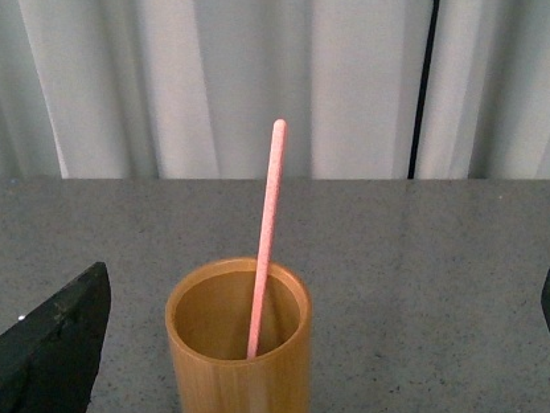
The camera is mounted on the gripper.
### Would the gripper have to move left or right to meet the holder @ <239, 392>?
Easy: left.

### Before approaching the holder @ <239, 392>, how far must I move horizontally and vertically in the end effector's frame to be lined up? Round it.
Go 1 inch left and 7 inches down.

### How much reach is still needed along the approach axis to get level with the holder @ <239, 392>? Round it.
Approx. 4 inches.

